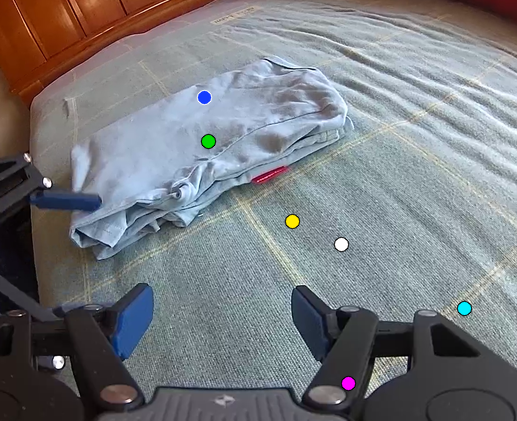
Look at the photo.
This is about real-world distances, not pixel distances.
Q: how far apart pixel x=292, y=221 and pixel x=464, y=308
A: About 136 mm.
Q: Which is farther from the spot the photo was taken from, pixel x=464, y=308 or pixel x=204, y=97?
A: My answer is pixel x=204, y=97.
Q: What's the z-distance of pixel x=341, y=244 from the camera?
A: 234 mm from the camera.
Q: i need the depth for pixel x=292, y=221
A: Maybe 258 mm.
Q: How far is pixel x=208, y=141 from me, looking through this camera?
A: Depth: 326 mm.
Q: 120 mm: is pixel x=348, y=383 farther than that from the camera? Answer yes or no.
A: No.
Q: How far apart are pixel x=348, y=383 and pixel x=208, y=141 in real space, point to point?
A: Looks like 291 mm.
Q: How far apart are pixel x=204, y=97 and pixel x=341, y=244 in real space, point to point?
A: Roughly 246 mm in a straight line.
